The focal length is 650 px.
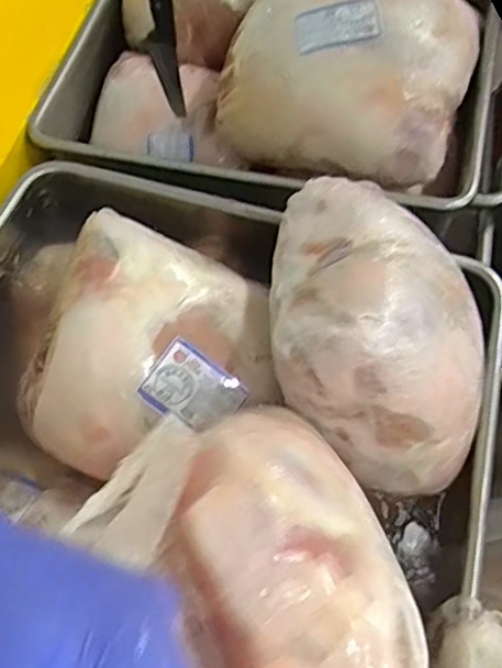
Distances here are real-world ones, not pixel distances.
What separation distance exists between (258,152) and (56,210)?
0.31 metres

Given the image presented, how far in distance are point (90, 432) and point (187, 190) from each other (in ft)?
1.34

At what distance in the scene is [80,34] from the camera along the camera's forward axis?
1091 mm

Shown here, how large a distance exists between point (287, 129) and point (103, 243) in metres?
0.34

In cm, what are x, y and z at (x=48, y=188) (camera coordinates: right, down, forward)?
(-28.6, -20.6, 91.8)

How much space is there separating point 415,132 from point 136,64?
511 millimetres

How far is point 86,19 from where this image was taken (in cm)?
110.8

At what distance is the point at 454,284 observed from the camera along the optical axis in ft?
2.28

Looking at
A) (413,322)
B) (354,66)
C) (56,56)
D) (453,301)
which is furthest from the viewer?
(56,56)

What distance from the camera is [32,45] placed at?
3.436 feet

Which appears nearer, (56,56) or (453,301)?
(453,301)

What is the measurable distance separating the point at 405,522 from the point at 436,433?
139 mm

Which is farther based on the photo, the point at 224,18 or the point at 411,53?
the point at 224,18

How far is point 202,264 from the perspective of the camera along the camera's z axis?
76.7 cm

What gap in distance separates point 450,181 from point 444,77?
0.587 ft

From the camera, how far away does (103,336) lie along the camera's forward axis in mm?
695

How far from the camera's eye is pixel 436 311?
2.093 ft

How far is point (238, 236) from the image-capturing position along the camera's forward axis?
958mm

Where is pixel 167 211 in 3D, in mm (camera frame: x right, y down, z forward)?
(-124, -181, 966)

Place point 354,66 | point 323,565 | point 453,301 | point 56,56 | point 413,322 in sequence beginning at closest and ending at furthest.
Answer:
point 323,565, point 413,322, point 453,301, point 354,66, point 56,56

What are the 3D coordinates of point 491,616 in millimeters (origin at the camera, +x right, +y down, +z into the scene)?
(249, 293, 670)

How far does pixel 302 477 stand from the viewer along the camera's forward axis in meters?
0.51
